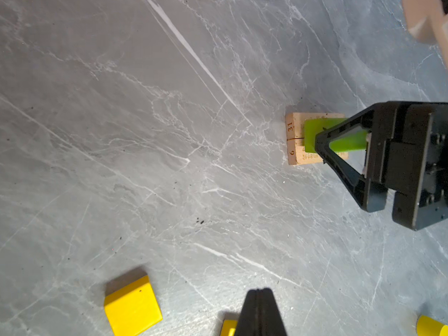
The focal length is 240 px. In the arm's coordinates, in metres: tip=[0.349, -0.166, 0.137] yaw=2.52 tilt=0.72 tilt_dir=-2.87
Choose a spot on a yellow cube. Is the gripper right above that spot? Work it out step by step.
Yellow cube: pixel (131, 307)
Spot straight below the gripper: (186, 241)
Gap right in the picture ≈ -0.040 m
Gap up in the picture ≈ -0.036 m
Picture right, in the arm's axes = (cos(yaw), sin(yaw)) = (cos(2.52), sin(2.52)) = (-0.813, 0.582)
Picture up, in the arm's axes = (-sin(yaw), cos(yaw)) = (-0.582, -0.813)
Move = gap right · picture right + gap up · picture up = -0.040 · (-0.813, 0.582) + (-0.036) · (-0.582, -0.813) = (0.053, 0.006) m
New position = tip + move = (0.349, -0.166) + (0.053, 0.006) = (0.402, -0.160) m
Length of the move = √(0.053² + 0.006²) = 0.053 m
Lined up (within 0.02 m)? 0.053 ≥ 0.02, so no
